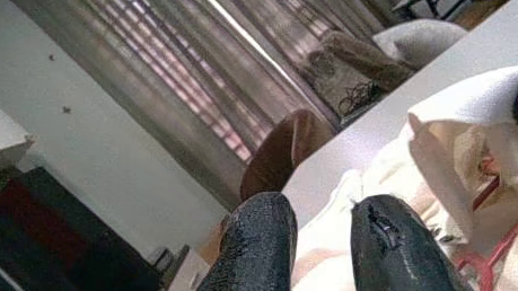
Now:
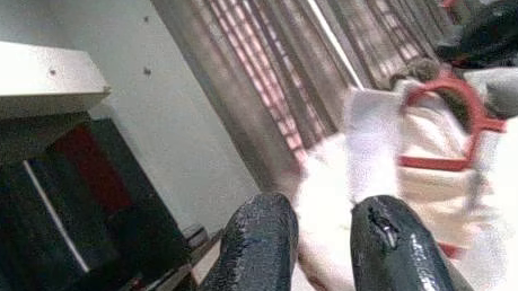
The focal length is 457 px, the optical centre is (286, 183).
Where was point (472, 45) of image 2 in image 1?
moved
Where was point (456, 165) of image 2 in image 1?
moved
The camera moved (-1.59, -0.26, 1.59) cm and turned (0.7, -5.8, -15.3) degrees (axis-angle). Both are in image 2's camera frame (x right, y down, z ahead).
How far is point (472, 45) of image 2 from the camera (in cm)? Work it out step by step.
Same point in image 1: it moved, so can't triangulate
Depth by eye: about 31.2 cm
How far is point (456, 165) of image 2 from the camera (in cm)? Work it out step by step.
Same point in image 1: it moved, so can't triangulate
Depth by eye: about 30.2 cm
